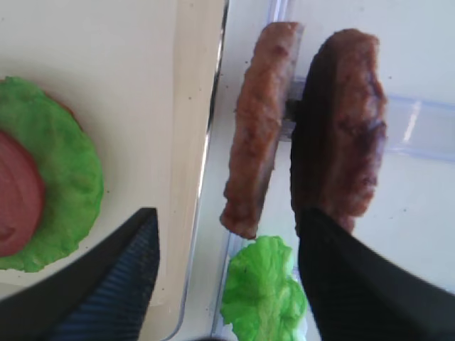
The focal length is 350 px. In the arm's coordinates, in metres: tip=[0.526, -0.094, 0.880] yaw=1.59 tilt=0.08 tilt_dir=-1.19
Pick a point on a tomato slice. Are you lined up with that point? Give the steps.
Tomato slice: pixel (21, 181)
Going straight down, the gripper lands at: (230, 216)
Offset right in the picture: about -0.116 m
Offset up in the picture: about -0.016 m (measured parallel to the ground, though from here the point appears above the landing spot)
Picture right, in the arm's axes = (cos(yaw), sin(yaw)) = (cos(1.59), sin(1.59)) = (-0.019, 1.000)
Picture up, in the arm's axes = (-sin(yaw), cos(yaw)) = (-1.000, -0.019)
Move = offset right * picture right + offset up * picture up = -0.116 * (-0.019, 1.000) + (-0.016) * (-1.000, -0.019) = (0.018, -0.116) m
New position = tip + move = (0.526, -0.094) + (0.018, -0.116) = (0.544, -0.210) m
Length of the move = sqrt(0.018^2 + (-0.116)^2) = 0.117 m
Lined up (within 0.02 m)? 0.117 >= 0.02, so no
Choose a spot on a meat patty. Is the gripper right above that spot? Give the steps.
Meat patty: pixel (269, 74)
Going straight down, the gripper lands at: (230, 216)
Offset right in the picture: about 0.012 m
Offset up in the picture: about 0.052 m
Picture right, in the arm's axes = (cos(yaw), sin(yaw)) = (cos(1.59), sin(1.59)) = (-0.019, 1.000)
Picture up, in the arm's axes = (-sin(yaw), cos(yaw)) = (-1.000, -0.019)
Move = offset right * picture right + offset up * picture up = 0.012 * (-0.019, 1.000) + 0.052 * (-1.000, -0.019) = (-0.052, 0.011) m
New position = tip + move = (0.526, -0.094) + (-0.052, 0.011) = (0.474, -0.083) m
Length of the move = sqrt((-0.052)^2 + 0.011^2) = 0.053 m
Lined up (within 0.02 m)? 0.053 >= 0.02, so no
